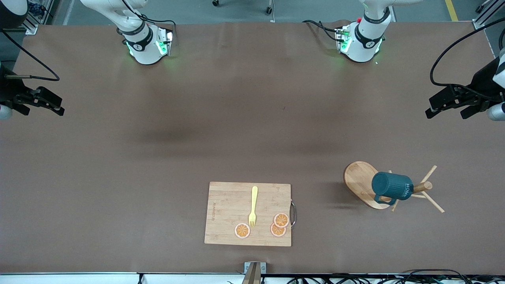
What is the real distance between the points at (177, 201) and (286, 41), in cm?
92.9
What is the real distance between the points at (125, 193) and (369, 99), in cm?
114.6
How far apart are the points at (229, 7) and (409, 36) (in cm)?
171.8
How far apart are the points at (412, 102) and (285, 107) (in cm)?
58.2
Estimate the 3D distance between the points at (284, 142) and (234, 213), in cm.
36.8
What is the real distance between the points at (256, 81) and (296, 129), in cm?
30.9
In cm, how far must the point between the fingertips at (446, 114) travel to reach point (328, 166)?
51.8
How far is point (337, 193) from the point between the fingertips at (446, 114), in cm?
52.4
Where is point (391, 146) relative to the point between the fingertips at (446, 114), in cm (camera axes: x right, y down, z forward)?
13.5, 8.7, 49.9
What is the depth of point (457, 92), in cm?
52.0
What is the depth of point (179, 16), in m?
2.46
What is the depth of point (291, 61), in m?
1.28
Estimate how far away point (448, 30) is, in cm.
133.8
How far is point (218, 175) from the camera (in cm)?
109.1
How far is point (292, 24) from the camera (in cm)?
136.0
